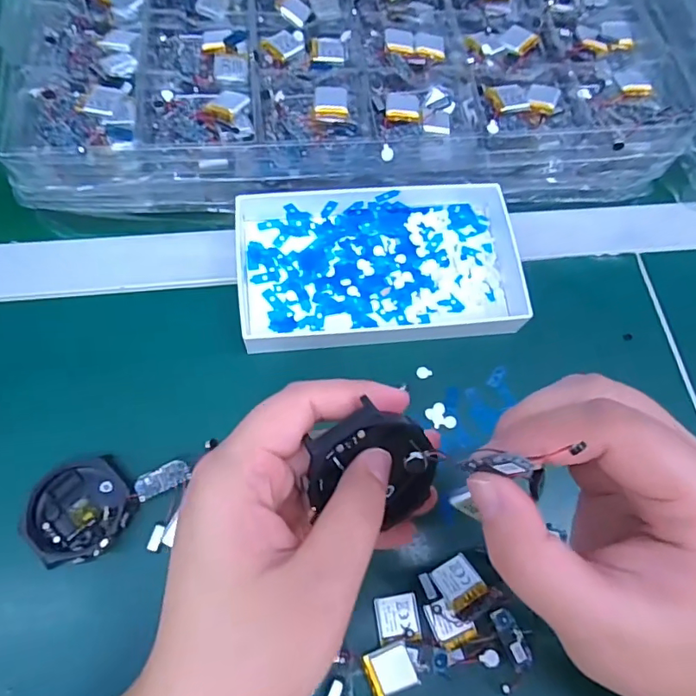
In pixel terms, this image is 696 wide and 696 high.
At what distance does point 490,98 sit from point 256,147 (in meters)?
0.157

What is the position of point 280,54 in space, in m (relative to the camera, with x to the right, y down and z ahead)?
(-0.046, -0.200, 0.351)

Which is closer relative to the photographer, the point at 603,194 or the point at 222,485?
the point at 222,485

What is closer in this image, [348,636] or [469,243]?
[348,636]

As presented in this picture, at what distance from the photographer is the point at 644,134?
1.121ft

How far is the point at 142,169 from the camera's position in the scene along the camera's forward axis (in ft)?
1.039

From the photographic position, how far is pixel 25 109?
311mm

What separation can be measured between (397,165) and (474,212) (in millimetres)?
64

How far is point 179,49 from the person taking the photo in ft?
1.123

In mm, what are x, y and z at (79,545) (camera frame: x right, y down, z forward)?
(-137, 101, 262)

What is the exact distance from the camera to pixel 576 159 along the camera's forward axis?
35.4cm

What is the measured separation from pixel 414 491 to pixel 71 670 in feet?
0.642

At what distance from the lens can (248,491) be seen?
0.163 metres

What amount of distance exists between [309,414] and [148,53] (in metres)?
0.293

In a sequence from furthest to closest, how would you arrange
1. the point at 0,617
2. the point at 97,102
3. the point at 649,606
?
the point at 97,102 > the point at 0,617 > the point at 649,606

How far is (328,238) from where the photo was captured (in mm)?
345

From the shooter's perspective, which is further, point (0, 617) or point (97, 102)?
point (97, 102)

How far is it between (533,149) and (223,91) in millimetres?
206

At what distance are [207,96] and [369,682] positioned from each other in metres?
0.347

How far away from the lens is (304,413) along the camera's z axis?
0.179m

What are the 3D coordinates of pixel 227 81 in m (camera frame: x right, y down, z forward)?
(-0.078, -0.172, 0.333)

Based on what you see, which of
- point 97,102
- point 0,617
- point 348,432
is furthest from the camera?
point 97,102

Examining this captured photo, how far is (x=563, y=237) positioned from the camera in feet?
1.236
